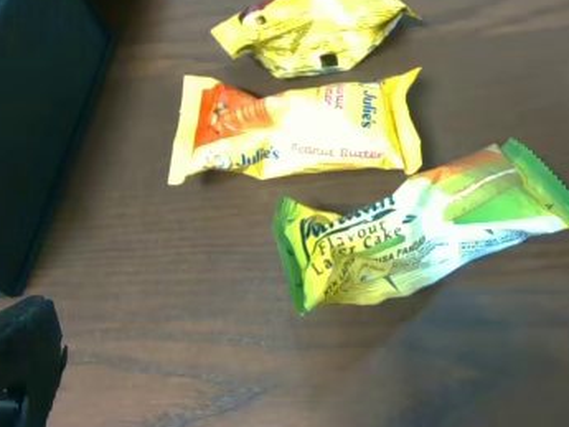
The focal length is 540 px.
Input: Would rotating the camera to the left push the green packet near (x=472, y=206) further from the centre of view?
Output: Yes.
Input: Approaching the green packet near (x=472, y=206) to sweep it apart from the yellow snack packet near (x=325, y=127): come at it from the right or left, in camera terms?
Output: Left.
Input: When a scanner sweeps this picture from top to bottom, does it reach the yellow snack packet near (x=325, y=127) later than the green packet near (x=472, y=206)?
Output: No.
